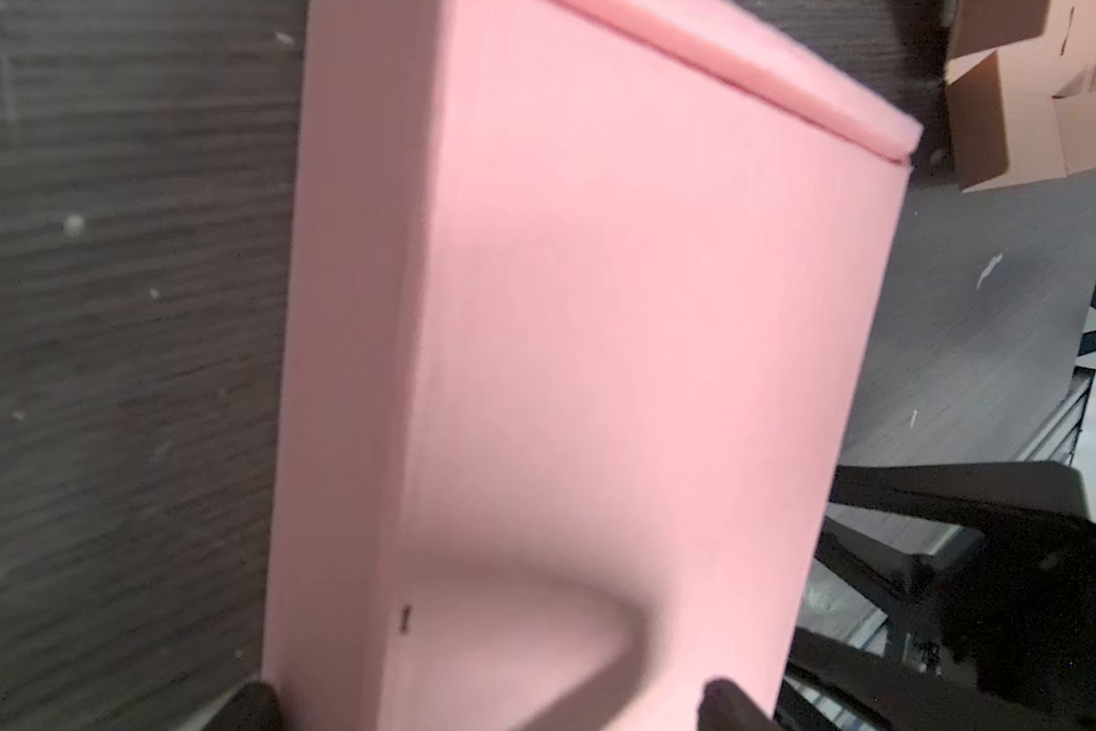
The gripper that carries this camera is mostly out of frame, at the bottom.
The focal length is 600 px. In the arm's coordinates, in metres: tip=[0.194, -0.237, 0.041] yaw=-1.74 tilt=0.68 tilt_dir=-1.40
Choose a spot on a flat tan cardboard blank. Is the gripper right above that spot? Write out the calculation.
Flat tan cardboard blank: at (1092, 2)
Where the gripper would land: (478, 725)
Gap right in the picture ≈ 0.397 m
Gap up in the picture ≈ 0.164 m
Picture right, in the arm's axes = (cos(yaw), sin(yaw)) = (cos(-1.74), sin(-1.74)) = (-0.168, -0.986)
Picture up, in the arm's axes = (-sin(yaw), cos(yaw)) = (0.986, -0.168)
Move = gap right × picture right + gap up × picture up = 0.397 × (-0.168, -0.986) + 0.164 × (0.986, -0.168) = (0.095, -0.419) m
Goal = tip + move = (0.194, -0.237) + (0.095, -0.419) = (0.289, -0.656) m
Length of the move = √(0.095² + (-0.419)²) = 0.430 m
Lined up (within 0.02 m)? 0.430 ≥ 0.02, so no
